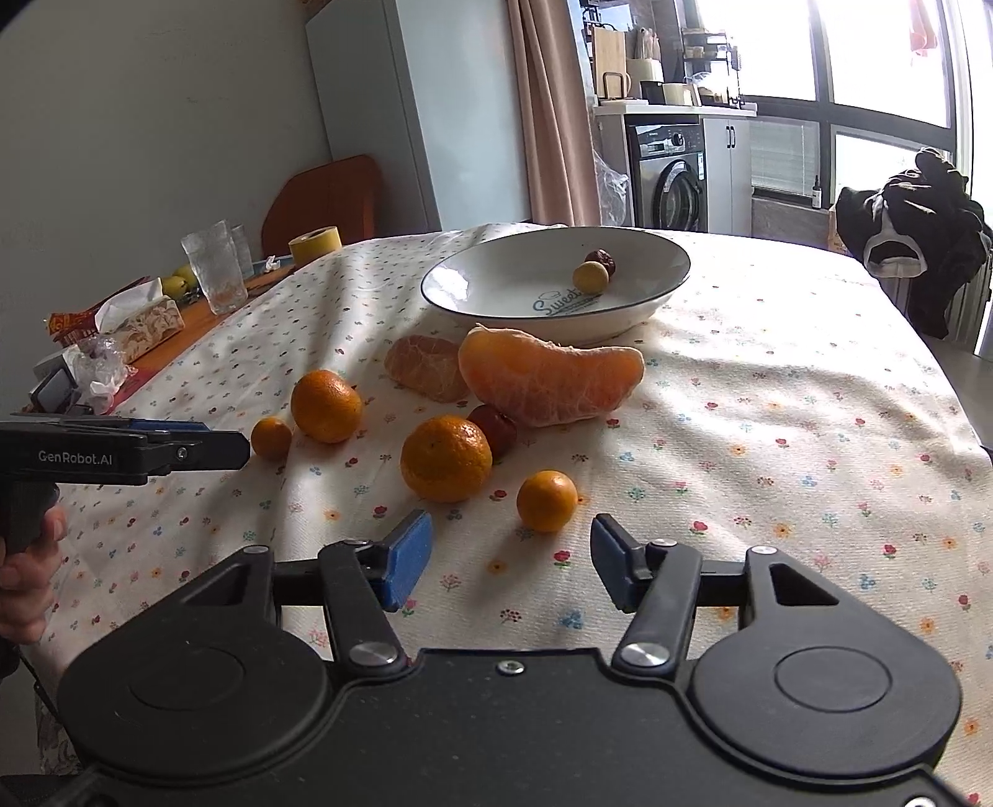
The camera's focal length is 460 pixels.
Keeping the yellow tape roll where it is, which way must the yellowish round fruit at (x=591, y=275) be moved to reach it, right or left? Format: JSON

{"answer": "left"}

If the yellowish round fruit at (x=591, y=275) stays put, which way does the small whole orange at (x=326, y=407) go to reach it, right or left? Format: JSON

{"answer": "right"}

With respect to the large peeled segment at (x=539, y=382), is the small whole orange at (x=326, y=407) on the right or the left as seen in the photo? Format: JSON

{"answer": "left"}

